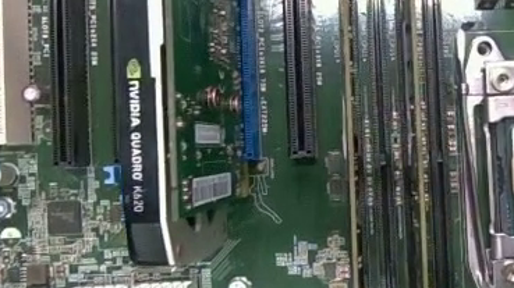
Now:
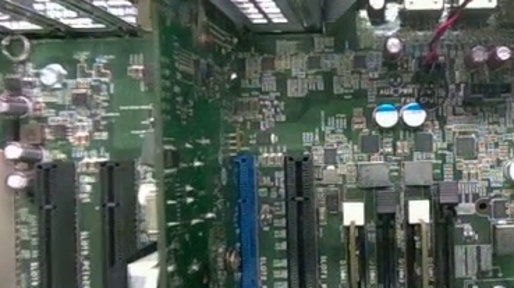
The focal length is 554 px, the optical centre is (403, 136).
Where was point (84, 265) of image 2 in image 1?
[92, 18]
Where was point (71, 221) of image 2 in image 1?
out of view
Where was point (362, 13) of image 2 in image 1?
out of view
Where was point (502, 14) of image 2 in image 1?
out of view
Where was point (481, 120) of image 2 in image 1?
out of view
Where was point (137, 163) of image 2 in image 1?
out of view
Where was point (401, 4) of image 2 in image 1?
out of view
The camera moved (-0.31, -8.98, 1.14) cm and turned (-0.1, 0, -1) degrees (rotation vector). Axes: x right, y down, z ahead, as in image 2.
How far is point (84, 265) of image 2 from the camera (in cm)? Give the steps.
Match in image 1: (92, 18)
Lens distortion: small
Without the rotation = (92, 18) rotated by (0.1, 0, 1) degrees = (94, 12)
Shift in y = 12 - 265 = -253 px
Pixels from centre = 12 - 136 = -124 px
Depth = (focal length * move down - pixels from centre * move ahead) / shift = (554 * (-8.98) - (-124) * 1.14) / (-253) = (-4974.92 - (-141.36)) / (-253) = -4833.56 / (-253) = 19.1 cm
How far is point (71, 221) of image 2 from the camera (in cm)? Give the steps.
Match in image 1: out of view, so can't triangulate
Depth by eye ~ 18.6 cm
